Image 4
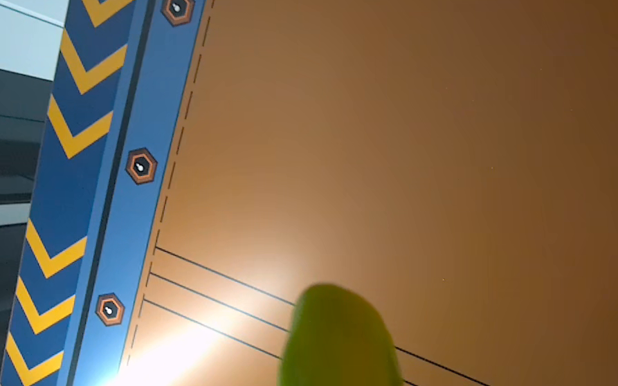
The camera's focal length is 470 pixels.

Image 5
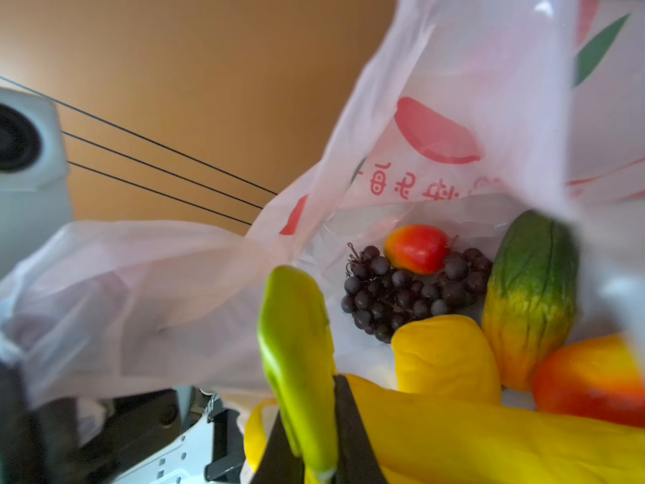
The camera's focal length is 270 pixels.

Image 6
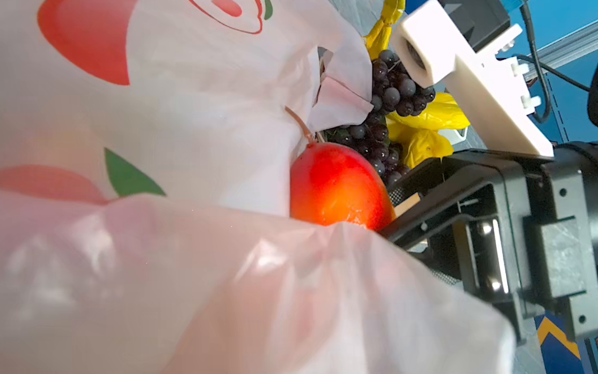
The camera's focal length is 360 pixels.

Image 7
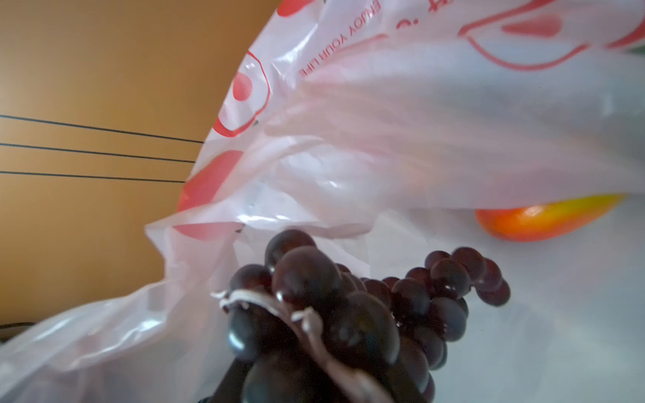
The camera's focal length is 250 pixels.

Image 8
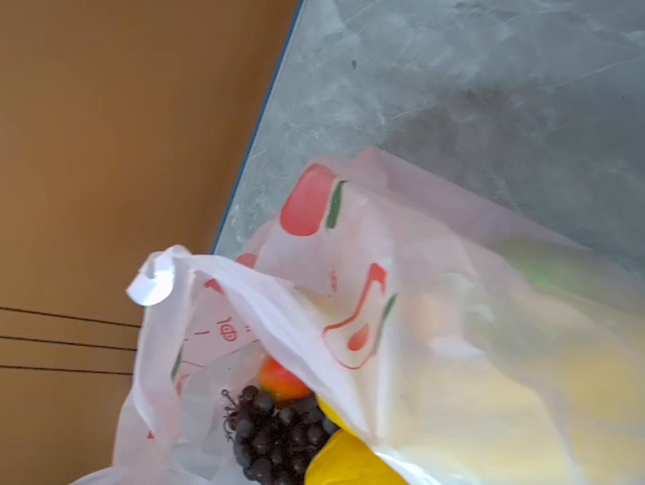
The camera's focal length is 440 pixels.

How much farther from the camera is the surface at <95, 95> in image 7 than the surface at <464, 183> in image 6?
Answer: 19.2 cm
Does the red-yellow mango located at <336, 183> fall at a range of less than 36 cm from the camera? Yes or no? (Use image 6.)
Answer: Yes
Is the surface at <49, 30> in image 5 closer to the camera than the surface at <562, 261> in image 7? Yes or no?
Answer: No
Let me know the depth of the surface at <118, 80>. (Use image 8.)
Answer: About 50.1 cm
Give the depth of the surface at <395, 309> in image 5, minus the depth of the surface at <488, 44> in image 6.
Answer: 11.6 cm
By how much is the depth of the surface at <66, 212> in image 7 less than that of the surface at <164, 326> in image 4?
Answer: 29.3 cm
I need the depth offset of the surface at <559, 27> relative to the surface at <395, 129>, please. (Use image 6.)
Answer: About 28.3 cm
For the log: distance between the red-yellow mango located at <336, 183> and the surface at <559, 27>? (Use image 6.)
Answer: About 89.0 cm
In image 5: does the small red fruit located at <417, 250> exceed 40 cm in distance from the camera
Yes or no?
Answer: No
